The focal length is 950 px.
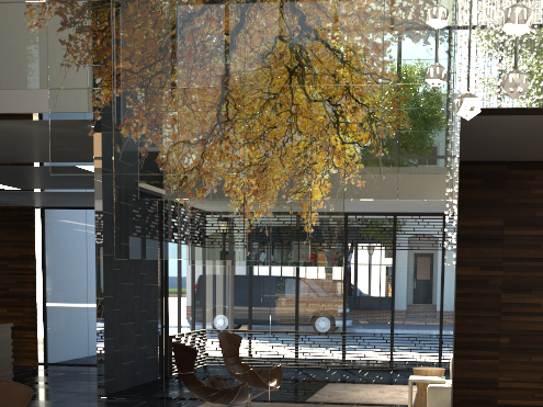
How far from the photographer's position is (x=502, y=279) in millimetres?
9820

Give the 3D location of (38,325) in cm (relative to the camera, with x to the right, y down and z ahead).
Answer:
(-416, 217, 1705)

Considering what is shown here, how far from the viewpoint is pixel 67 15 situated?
6.79m

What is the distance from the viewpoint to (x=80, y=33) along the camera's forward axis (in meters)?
6.77

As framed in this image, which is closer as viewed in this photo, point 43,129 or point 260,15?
point 260,15

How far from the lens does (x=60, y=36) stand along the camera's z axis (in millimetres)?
6790

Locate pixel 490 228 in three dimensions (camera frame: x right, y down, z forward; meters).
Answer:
(2.28, 0.26, 9.89)

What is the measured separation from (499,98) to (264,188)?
194cm

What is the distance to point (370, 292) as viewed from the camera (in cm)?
716

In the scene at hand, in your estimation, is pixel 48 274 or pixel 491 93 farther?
pixel 48 274

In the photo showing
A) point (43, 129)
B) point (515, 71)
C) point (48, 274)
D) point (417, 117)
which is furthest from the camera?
point (48, 274)

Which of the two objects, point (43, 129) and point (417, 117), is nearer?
point (417, 117)

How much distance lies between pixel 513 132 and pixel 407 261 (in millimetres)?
1755

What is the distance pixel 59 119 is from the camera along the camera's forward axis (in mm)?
6747

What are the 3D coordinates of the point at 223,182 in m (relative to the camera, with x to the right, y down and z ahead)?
(-0.32, -0.12, 6.49)

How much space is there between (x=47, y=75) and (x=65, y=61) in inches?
5.9

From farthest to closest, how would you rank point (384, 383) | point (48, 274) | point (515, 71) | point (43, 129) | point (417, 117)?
point (48, 274) > point (43, 129) > point (384, 383) > point (417, 117) > point (515, 71)

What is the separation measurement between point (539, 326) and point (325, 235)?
11.6 feet

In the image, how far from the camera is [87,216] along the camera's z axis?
17302 mm

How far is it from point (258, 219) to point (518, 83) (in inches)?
196

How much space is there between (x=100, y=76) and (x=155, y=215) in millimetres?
988

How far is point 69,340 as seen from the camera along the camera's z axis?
677 inches

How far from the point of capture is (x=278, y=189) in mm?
6417
